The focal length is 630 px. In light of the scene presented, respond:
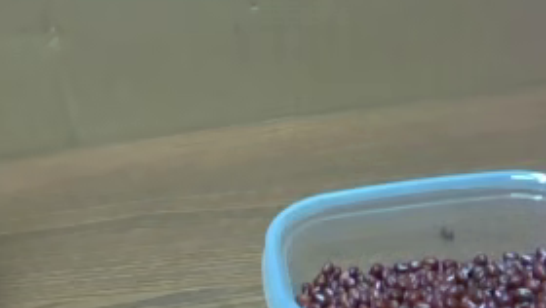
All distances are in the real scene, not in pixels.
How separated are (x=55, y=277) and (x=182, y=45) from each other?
0.849ft

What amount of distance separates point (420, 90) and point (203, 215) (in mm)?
257

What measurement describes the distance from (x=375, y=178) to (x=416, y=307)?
201 mm

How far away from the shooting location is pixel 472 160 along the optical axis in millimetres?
520

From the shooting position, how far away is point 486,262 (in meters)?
0.351

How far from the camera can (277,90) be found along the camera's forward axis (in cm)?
61.5

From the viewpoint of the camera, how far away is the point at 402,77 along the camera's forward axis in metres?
0.620

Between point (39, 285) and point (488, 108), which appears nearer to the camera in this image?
point (39, 285)

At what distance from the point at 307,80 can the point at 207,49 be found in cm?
9.7

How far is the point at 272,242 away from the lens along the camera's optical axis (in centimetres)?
31.4

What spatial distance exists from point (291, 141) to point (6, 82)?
280 mm

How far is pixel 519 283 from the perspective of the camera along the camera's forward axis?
32.6 cm

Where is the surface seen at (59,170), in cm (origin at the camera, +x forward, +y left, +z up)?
(57.4, 20.1, -1.5)

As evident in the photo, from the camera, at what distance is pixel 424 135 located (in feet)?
1.856

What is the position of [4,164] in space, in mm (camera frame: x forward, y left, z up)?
(601, 268, -11)

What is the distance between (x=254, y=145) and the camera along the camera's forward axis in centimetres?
57.9

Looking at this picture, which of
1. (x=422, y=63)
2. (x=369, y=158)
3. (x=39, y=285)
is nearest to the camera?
(x=39, y=285)

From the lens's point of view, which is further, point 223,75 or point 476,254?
point 223,75

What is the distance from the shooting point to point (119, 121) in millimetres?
613

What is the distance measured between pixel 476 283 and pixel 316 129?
28.4 centimetres

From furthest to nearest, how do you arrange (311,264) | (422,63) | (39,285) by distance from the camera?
(422,63) > (39,285) > (311,264)

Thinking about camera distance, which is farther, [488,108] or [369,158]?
[488,108]

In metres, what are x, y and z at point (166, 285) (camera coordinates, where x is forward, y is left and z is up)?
(0.409, 0.069, -0.086)
